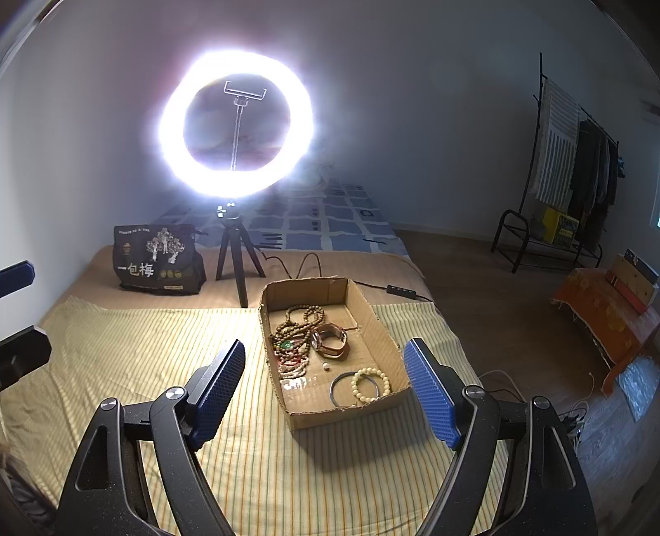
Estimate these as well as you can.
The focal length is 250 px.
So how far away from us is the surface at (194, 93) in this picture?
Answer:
298 millimeters
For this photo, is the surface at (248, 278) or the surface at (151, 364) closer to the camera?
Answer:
the surface at (151, 364)
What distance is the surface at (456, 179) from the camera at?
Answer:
1635 millimeters
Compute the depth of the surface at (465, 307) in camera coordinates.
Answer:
1091 millimeters
